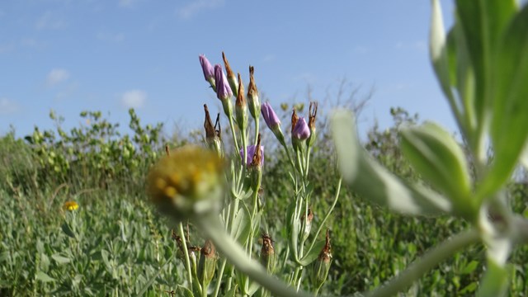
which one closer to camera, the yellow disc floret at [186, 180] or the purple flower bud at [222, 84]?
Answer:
the yellow disc floret
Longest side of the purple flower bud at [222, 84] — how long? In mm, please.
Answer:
22 millimeters
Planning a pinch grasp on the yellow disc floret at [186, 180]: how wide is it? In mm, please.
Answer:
18 millimeters
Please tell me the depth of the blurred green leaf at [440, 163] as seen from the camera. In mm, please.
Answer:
208 millimeters
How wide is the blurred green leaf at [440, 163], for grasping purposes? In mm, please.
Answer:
11 millimeters
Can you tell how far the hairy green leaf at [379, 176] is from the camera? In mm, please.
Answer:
203 millimeters
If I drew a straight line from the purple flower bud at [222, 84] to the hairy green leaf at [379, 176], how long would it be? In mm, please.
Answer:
356 millimeters
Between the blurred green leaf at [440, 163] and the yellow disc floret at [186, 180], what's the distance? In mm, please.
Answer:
58 millimeters
